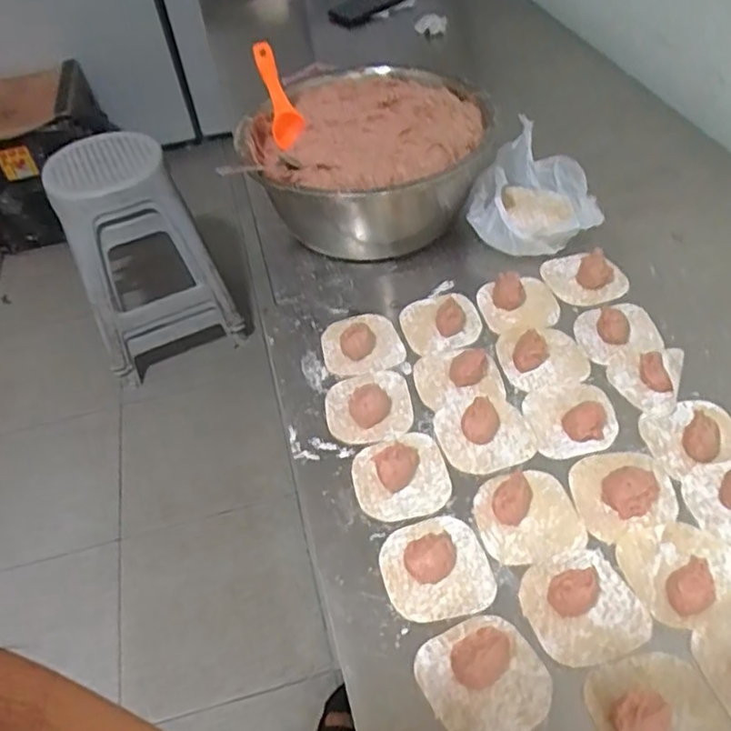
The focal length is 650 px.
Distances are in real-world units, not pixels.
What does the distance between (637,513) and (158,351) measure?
1.386 m

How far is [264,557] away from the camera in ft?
4.445

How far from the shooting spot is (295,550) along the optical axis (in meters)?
1.348

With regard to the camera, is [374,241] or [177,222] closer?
[374,241]

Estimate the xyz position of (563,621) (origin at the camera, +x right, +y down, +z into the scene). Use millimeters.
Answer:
(139, 180, 458)

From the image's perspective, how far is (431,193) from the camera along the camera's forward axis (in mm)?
678

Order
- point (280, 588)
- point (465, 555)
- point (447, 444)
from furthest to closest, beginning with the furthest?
point (280, 588) > point (447, 444) > point (465, 555)

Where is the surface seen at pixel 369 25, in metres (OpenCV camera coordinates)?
(0.008, -0.655, 1.255)

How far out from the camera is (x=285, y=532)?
138.6 centimetres

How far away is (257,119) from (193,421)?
39.80 inches

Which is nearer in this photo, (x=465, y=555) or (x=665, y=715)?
(x=665, y=715)

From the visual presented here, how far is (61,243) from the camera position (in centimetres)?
206.2

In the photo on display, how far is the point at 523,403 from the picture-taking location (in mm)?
589

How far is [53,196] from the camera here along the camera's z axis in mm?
1418

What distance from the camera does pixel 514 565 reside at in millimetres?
489

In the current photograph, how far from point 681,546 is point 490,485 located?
0.479ft

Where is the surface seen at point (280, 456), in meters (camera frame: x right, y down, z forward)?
(-0.201, 0.216, 1.544)

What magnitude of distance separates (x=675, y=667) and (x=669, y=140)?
667 millimetres

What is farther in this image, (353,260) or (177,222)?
(177,222)

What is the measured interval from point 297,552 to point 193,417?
0.476m

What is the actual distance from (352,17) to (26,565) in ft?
4.336

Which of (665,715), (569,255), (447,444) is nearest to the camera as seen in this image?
(665,715)

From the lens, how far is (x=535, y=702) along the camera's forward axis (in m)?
0.425
